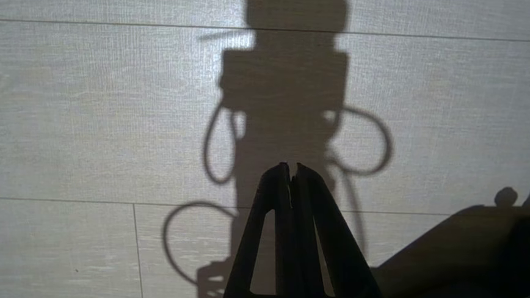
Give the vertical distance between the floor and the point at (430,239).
It's 0 mm up.
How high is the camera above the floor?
The camera is at 431 mm.
